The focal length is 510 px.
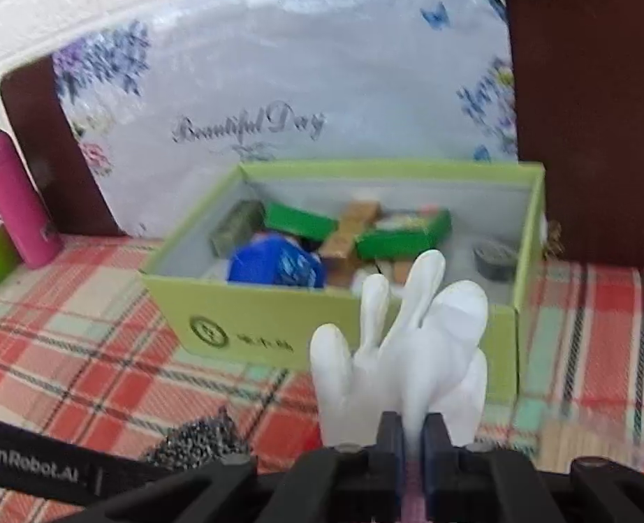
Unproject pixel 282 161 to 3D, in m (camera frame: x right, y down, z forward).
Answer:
(-0.037, -0.090, 0.462)

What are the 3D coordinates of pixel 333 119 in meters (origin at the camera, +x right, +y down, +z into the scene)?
(0.007, -0.117, 0.416)

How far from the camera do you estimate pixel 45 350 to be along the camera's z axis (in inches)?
19.14

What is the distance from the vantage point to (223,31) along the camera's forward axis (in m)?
0.405

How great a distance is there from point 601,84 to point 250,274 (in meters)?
0.282

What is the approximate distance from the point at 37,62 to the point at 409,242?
49.4cm

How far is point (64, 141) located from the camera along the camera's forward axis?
0.579 m

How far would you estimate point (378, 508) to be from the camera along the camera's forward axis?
0.278 ft

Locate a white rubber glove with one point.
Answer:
[406,349]

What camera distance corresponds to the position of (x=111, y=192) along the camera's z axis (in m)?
0.593

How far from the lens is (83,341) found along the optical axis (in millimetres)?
479

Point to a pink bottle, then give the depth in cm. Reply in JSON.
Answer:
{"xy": [15, 202], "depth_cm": 60.4}

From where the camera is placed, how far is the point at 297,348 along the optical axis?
14.02 inches

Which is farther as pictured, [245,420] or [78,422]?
[78,422]

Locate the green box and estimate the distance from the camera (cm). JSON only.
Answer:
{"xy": [255, 340], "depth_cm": 37.1}

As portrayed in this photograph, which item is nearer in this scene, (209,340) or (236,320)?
(236,320)

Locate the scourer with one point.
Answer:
(198,439)

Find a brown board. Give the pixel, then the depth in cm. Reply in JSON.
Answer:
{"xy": [643, 126], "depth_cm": 30.9}

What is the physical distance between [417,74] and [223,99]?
18.0cm

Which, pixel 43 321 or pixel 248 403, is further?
pixel 43 321

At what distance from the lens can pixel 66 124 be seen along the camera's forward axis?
0.559 meters

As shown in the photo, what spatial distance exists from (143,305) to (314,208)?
195 millimetres
